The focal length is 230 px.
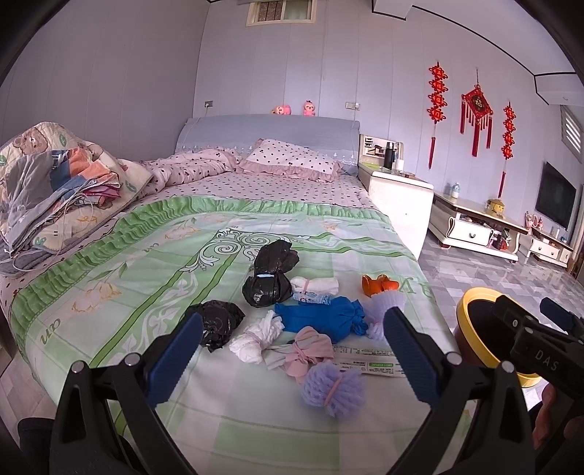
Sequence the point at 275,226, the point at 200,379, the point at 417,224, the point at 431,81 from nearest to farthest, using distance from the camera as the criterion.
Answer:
the point at 200,379, the point at 275,226, the point at 417,224, the point at 431,81

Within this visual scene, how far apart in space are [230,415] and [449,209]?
234.4 centimetres

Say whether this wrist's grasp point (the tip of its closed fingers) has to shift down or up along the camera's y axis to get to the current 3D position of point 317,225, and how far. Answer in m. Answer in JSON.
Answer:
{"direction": "up", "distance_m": 0.111}

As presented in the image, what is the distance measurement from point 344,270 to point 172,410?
16.03 inches

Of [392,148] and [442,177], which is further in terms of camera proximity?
[442,177]

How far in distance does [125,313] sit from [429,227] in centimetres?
261.7

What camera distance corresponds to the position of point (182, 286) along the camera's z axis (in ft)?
1.26

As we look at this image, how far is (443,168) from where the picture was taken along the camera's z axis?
6.855 feet

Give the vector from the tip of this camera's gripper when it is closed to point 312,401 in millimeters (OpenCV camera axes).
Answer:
(21, 122, 62)

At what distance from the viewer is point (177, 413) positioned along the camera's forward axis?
0.17m

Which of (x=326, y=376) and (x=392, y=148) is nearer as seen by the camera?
(x=326, y=376)

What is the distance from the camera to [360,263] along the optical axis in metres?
0.50

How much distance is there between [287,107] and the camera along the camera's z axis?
211.1 centimetres

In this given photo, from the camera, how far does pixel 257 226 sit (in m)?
0.69

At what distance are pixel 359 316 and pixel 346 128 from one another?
215.9 cm

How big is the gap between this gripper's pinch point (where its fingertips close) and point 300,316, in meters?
0.21

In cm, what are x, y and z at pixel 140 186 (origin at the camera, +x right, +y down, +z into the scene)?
(-76.2, -31.5, 91.3)

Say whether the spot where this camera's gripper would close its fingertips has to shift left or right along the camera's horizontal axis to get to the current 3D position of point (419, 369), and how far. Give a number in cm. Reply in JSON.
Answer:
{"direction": "right", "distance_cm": 5.0}

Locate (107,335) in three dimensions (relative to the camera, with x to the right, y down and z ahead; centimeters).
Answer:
(-28.1, 13.2, 23.6)

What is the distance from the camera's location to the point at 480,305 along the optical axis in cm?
36.3

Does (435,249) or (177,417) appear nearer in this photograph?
(177,417)

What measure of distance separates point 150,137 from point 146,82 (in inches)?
24.16

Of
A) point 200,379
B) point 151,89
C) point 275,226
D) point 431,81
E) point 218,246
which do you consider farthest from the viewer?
point 431,81

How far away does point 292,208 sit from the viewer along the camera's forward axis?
860 millimetres

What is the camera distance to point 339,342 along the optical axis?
11.49 inches

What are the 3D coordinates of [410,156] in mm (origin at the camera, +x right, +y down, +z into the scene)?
(1345, -1052, 2131)

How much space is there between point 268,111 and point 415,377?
2.69 meters
